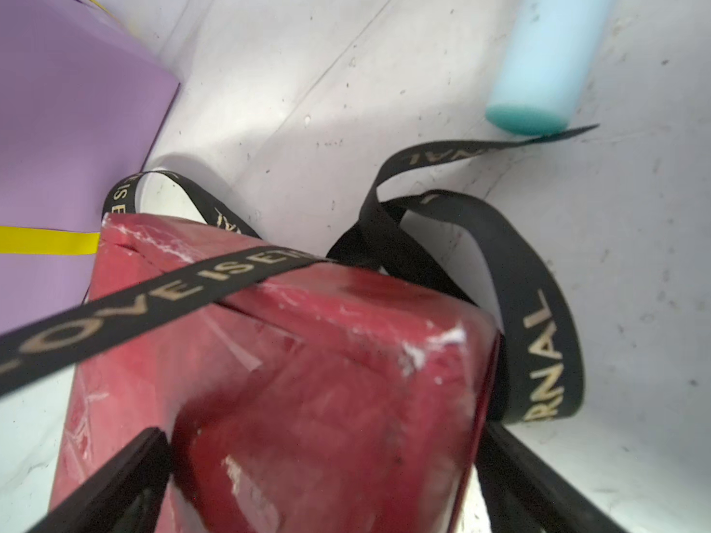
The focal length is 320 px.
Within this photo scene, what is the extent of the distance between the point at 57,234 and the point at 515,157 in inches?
10.70

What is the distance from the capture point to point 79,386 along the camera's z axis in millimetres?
111

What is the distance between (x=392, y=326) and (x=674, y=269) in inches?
4.04

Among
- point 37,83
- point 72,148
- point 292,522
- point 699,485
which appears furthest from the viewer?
point 72,148

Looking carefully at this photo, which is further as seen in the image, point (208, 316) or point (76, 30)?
point (76, 30)

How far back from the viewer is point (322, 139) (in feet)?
0.530

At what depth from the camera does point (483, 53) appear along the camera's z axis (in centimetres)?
13.3

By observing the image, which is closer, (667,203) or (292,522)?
(292,522)

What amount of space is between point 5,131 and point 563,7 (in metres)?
0.248

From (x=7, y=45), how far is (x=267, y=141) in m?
0.125

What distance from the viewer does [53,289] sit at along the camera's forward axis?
0.727ft

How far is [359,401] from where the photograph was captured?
0.062 m

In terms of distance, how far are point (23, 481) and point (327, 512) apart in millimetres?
424

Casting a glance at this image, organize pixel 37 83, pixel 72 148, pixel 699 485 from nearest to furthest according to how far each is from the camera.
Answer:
pixel 699 485 → pixel 37 83 → pixel 72 148

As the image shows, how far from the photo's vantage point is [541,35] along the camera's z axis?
0.103m

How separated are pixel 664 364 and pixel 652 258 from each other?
0.030 metres

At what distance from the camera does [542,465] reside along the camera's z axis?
3.18 inches

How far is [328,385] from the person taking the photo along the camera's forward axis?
0.214ft

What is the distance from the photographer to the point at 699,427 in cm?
10.9

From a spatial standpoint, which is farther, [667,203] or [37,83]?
[37,83]

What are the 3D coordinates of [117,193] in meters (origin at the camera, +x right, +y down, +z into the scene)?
(-0.166, -0.047, 0.206)

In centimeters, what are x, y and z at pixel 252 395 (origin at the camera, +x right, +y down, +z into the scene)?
(-2.4, 2.8, 7.3)

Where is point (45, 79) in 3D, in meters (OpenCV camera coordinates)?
(-0.161, -0.090, 0.148)
